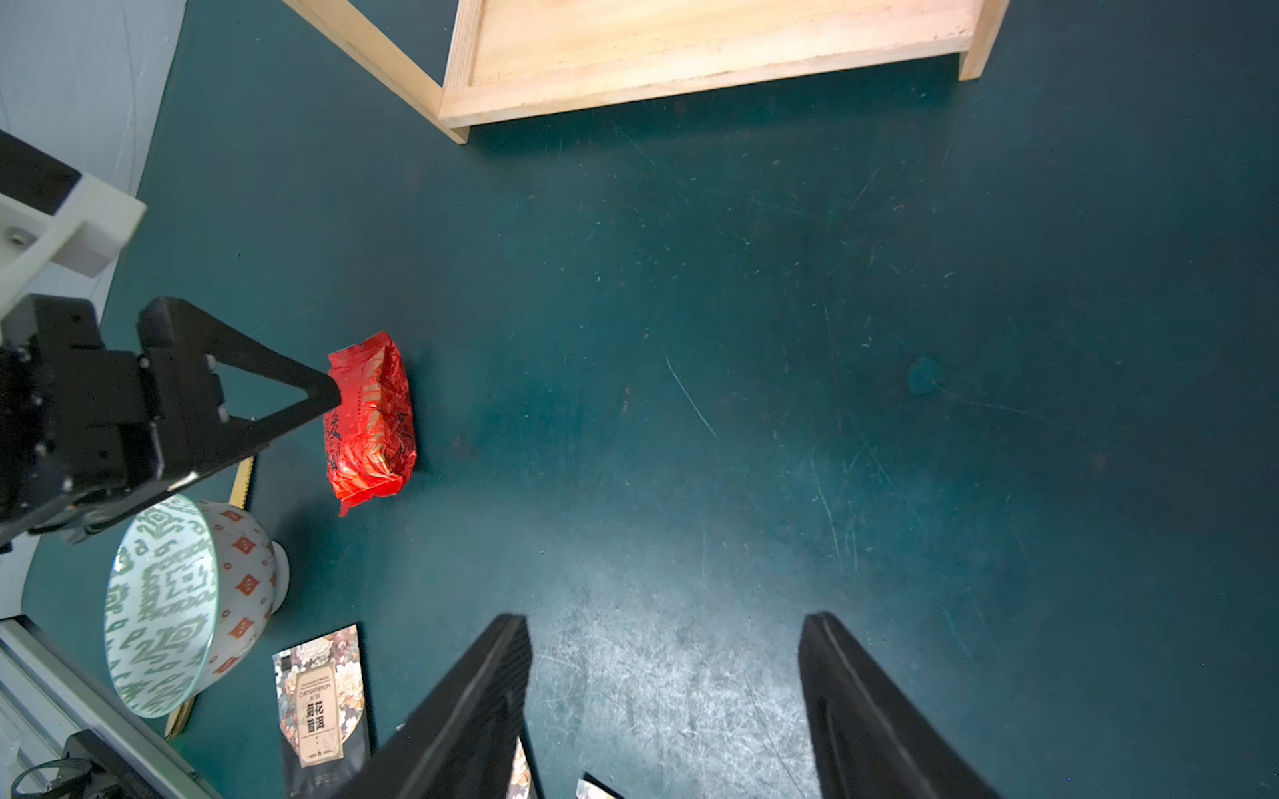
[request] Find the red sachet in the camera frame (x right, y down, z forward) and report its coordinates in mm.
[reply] (-168, 31, 266)
